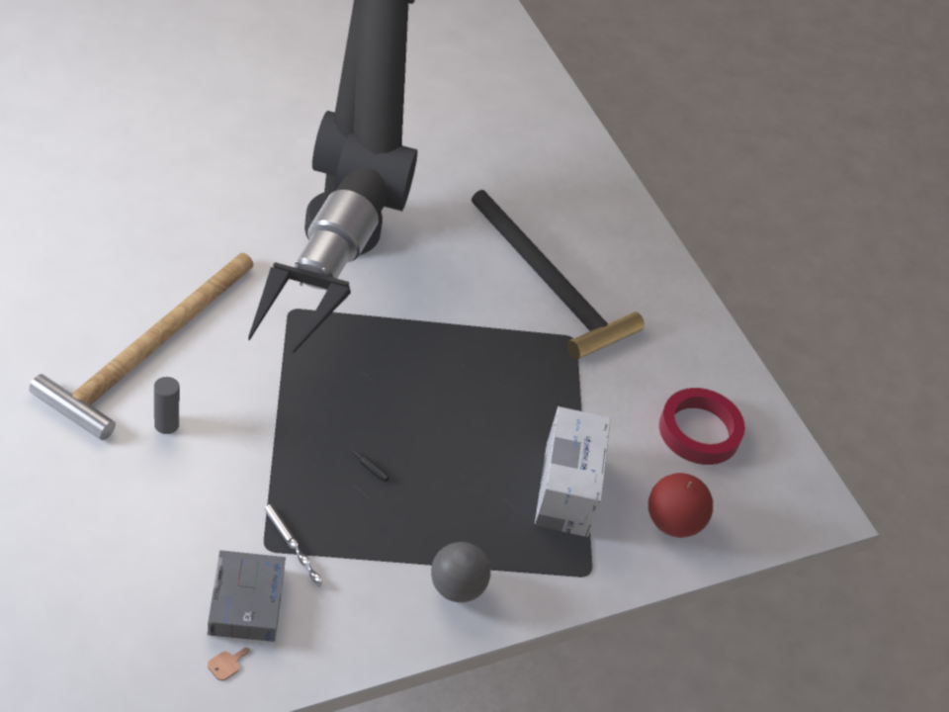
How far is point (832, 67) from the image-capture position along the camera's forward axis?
3.993 m

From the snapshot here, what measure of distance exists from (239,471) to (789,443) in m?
0.693

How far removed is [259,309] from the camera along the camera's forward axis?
1.713 m

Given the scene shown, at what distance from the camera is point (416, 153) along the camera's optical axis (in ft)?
6.094

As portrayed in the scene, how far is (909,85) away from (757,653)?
1883 millimetres

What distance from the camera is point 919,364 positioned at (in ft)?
10.851

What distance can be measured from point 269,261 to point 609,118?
188.8cm

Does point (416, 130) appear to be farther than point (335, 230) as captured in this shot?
Yes

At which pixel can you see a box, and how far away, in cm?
(573, 472), 173.0 cm

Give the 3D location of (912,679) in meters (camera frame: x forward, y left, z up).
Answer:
(2.764, -0.807, -0.596)

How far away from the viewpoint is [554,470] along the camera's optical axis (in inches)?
68.01

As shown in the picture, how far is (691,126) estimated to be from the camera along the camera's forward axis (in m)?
3.738

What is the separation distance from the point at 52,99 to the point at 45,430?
0.595m

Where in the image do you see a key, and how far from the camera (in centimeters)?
[225, 664], 158.3 centimeters

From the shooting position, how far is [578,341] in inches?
76.08

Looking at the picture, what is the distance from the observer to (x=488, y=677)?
2632 mm

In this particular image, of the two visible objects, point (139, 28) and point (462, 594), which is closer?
point (462, 594)

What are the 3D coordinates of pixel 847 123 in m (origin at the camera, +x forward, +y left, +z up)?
(3.843, -0.955, 0.596)

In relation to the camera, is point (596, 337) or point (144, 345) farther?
point (596, 337)
